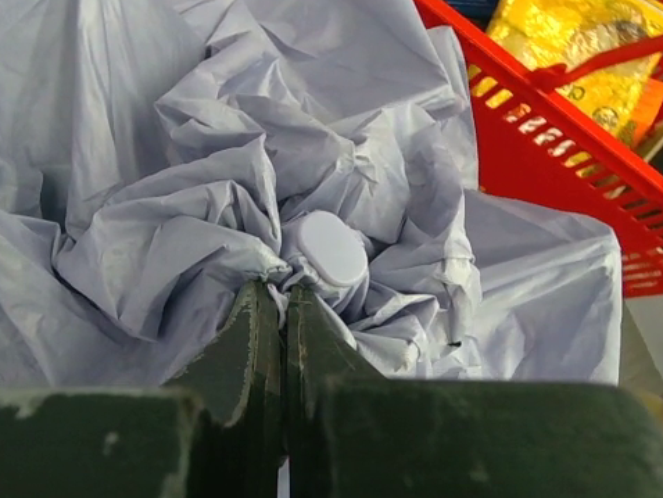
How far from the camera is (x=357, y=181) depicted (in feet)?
0.550

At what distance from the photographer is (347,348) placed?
0.099 m

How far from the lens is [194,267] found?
140mm

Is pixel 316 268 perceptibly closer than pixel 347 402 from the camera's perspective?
No

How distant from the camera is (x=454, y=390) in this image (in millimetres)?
35

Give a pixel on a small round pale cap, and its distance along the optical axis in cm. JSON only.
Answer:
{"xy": [329, 250], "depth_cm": 14.6}

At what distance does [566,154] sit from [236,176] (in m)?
0.350

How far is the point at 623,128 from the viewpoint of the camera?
535mm

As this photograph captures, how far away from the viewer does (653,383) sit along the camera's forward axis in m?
0.707

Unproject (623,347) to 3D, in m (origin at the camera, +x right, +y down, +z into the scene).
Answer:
(0.361, 0.122, 0.700)

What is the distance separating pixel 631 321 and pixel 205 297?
731mm

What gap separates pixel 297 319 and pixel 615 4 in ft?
1.727

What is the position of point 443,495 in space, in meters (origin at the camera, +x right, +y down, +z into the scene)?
(0.006, 0.014, 0.031)

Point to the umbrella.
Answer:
(196, 147)

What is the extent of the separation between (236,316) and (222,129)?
7.0cm

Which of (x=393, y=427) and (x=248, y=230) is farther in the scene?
(x=248, y=230)

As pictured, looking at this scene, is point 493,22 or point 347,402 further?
point 493,22

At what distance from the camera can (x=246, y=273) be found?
5.41 inches

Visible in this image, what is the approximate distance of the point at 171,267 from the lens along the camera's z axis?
0.142 m
